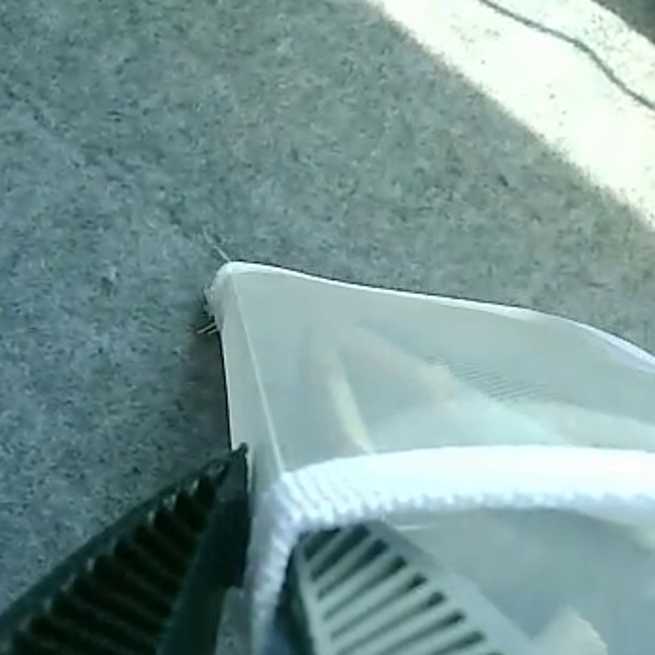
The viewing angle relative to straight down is 17°.
